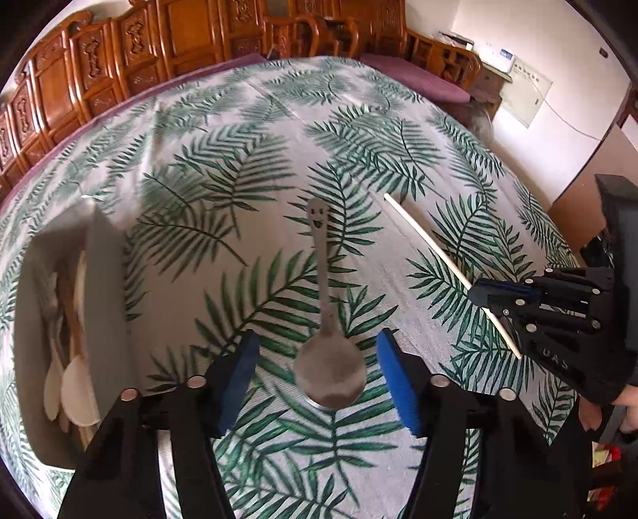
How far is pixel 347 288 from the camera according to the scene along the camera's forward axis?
0.17 m

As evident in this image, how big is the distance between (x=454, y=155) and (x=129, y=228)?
398mm

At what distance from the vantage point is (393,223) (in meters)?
0.20

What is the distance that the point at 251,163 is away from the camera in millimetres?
227

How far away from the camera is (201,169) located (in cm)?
22.0

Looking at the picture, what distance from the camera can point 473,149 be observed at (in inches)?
11.62

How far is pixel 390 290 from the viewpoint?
0.571ft

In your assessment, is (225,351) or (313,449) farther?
(225,351)

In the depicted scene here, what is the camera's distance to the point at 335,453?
0.12 m

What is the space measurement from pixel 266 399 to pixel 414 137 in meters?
0.34

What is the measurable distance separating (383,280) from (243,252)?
4.20 inches

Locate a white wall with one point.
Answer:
(518, 31)

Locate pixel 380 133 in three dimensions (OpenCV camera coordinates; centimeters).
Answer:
(7.9, -17.7, 27.3)

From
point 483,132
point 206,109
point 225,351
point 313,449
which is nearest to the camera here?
point 313,449

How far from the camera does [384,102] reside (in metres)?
0.33

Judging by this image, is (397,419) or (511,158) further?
(511,158)

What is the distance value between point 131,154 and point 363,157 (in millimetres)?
309

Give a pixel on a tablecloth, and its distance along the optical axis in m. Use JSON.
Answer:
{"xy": [239, 168], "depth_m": 0.223}

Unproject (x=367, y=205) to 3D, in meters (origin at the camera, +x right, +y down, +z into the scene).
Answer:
(0.043, -0.059, 0.210)
